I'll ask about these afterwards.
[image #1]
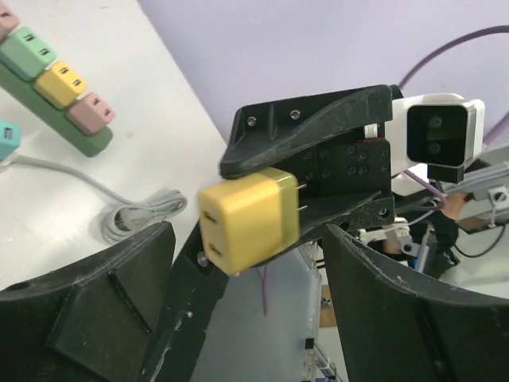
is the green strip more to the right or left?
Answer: left
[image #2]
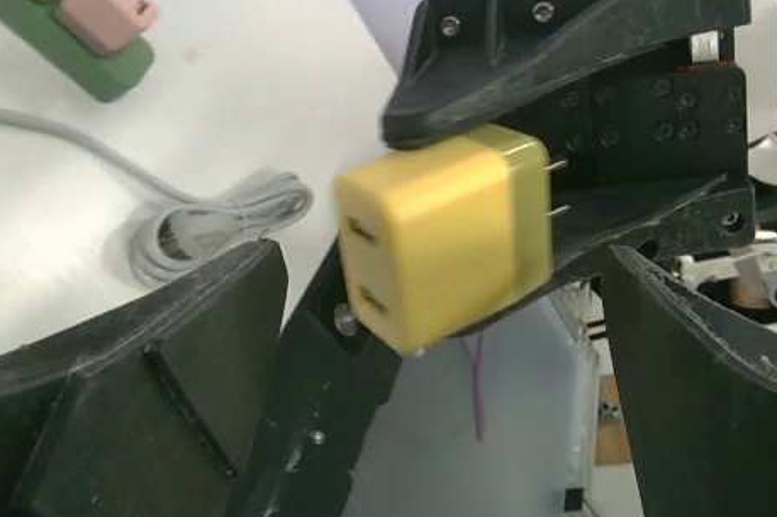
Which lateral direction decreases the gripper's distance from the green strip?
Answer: left
